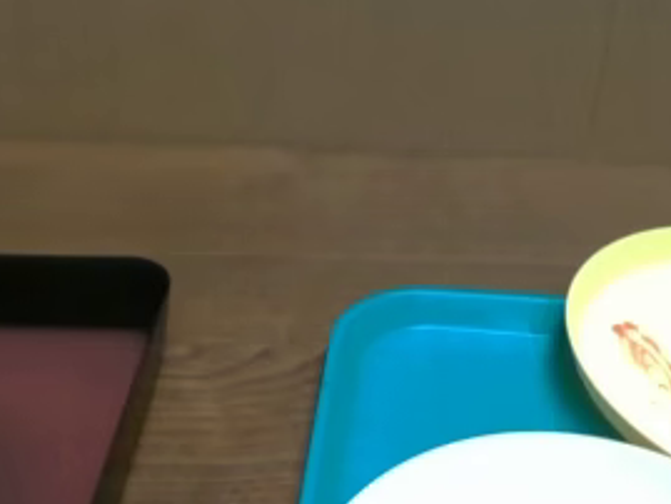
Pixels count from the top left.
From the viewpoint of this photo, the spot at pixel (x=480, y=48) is 0.584 m away.
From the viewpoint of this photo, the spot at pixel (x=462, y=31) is 0.579 m away.
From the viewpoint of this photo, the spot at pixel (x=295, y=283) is 0.458 m away.
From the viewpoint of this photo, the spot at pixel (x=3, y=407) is 0.357 m away.
